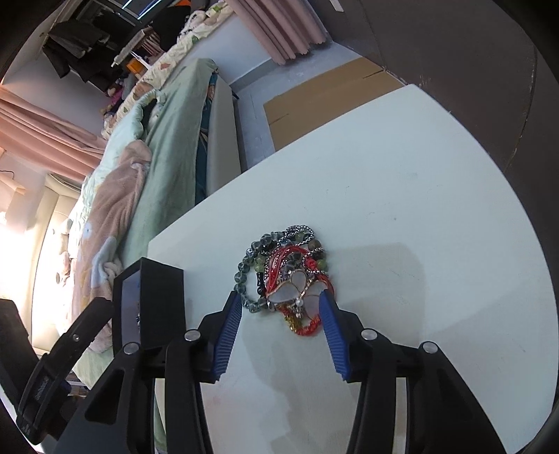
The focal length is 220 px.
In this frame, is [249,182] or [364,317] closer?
[364,317]

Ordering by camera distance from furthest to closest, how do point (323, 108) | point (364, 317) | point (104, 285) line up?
point (323, 108), point (104, 285), point (364, 317)

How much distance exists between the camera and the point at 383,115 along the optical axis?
164mm

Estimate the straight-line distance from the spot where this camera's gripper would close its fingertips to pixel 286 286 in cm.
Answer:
1.6

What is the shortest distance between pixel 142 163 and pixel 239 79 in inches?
50.05

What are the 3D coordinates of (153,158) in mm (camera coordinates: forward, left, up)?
(497, 355, 230)

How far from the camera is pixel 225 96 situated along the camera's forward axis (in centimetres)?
103.5

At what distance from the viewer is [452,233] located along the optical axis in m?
0.111

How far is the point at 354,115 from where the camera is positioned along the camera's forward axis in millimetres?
183

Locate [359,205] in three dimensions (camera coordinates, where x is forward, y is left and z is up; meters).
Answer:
(0.157, -0.061, 0.026)

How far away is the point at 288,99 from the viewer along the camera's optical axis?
99.7 centimetres

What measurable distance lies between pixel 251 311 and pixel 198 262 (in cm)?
10.2

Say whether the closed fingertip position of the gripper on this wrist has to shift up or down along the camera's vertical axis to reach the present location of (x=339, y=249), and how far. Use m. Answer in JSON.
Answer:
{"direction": "up", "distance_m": 0.029}

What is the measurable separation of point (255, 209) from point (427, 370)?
194mm

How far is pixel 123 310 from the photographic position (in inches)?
9.15

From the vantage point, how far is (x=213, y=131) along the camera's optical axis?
740 millimetres

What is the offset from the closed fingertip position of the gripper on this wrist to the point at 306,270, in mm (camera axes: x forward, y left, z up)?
(20, -18, 15)

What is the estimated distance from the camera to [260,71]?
123.7 cm

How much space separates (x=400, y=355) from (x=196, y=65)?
4.608 feet

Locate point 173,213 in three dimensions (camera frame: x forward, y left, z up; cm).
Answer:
(42.0, 22.8, 5.7)

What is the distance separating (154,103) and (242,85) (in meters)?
0.908

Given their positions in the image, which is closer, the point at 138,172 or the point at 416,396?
the point at 416,396

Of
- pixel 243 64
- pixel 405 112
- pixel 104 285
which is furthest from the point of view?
pixel 243 64

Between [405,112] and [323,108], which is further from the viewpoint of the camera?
[323,108]

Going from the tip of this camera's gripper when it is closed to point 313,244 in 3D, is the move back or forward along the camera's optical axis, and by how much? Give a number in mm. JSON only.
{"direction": "forward", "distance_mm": 31}

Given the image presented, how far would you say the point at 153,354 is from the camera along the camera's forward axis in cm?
6.6

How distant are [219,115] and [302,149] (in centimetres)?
85.0
